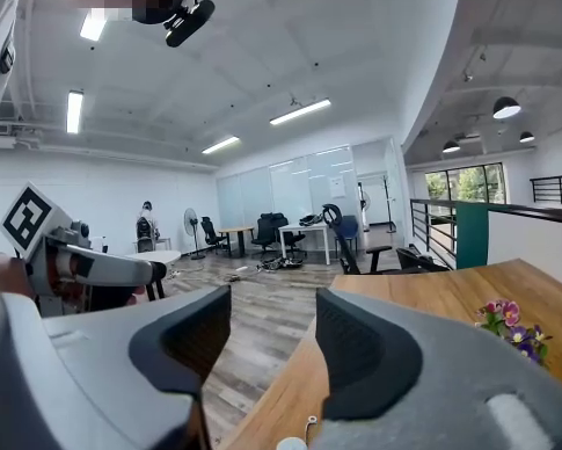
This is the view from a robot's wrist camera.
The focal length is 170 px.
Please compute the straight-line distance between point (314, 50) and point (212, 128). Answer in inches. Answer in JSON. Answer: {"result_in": 119.9}
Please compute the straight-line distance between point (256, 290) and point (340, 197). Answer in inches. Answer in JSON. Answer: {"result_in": 102.6}
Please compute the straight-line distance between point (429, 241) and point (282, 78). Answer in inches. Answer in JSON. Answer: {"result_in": 158.4}
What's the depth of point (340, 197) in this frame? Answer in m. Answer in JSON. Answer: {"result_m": 3.771}
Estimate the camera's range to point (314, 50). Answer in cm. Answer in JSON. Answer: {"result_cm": 207.6}
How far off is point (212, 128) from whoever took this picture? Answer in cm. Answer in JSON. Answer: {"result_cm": 393.1}
